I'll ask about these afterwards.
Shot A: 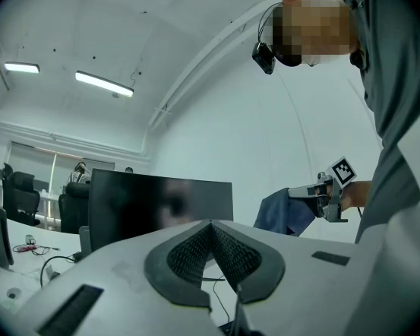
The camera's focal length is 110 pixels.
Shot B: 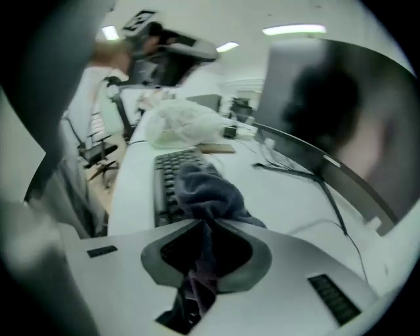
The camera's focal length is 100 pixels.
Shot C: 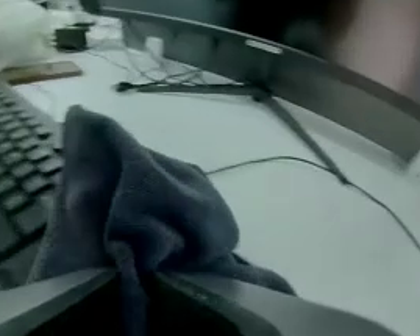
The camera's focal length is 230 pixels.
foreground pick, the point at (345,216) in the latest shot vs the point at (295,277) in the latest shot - the point at (295,277) in the latest shot
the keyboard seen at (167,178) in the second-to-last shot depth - 0.2 metres
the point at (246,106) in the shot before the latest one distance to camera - 1.5 metres
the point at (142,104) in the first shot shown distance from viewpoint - 2.4 metres
